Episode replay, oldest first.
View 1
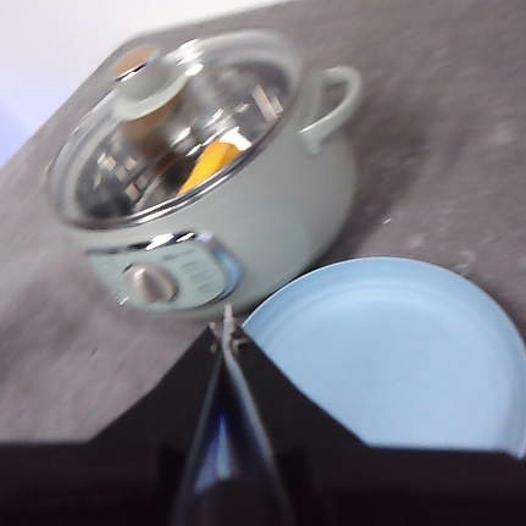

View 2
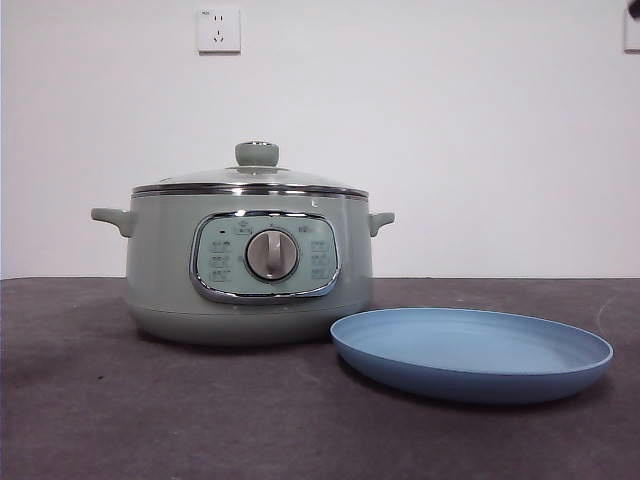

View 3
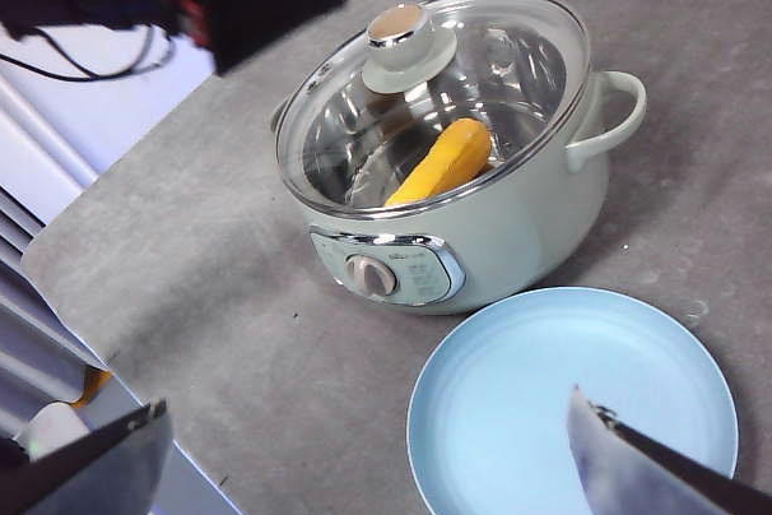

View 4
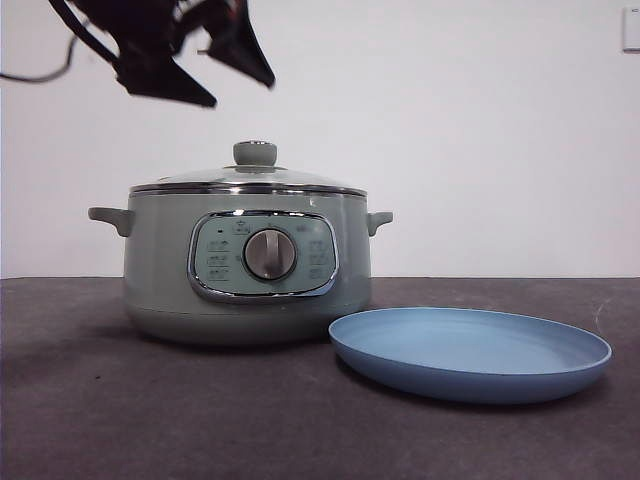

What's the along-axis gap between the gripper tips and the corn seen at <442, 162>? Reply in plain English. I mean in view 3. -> 13.9 inches.
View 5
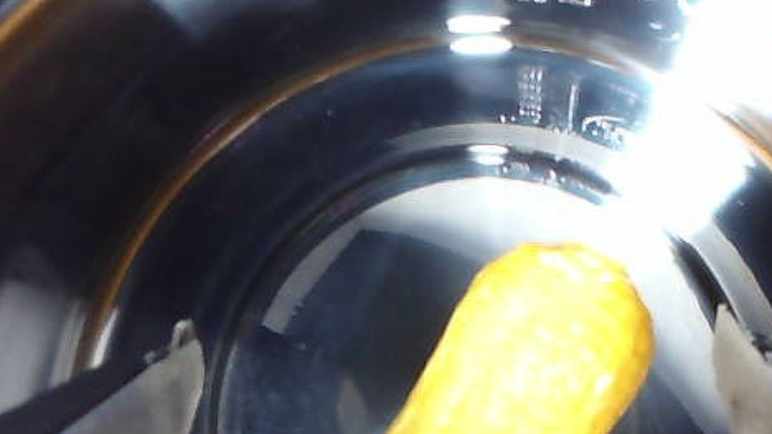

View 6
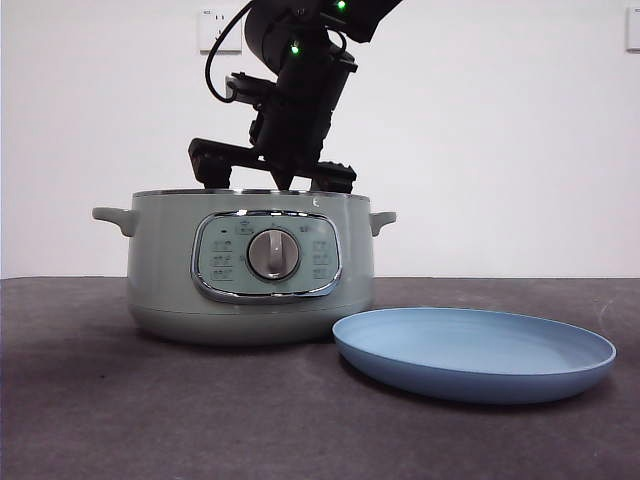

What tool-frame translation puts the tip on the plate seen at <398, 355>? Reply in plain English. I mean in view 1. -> Approximately 4.6 inches to the right, 5.4 inches down and 7.7 inches forward.
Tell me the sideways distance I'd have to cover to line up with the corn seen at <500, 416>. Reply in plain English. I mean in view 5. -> It's 0.3 inches to the right.
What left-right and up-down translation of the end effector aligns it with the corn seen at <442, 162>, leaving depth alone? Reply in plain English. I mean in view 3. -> 2.2 inches to the right and 0.5 inches up in the tool frame.
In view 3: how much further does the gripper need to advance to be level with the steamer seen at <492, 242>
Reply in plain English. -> Around 10.3 inches to go.
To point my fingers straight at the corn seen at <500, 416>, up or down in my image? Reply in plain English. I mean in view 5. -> Direction: down.
